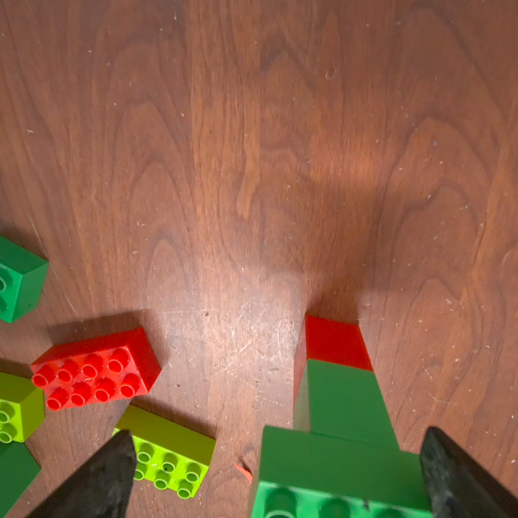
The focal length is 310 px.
Input: Current distance from fingertips to the wide brick at 336,483? Tell me briefly.
Output: About 0.7 inches from the wide brick at 336,483.
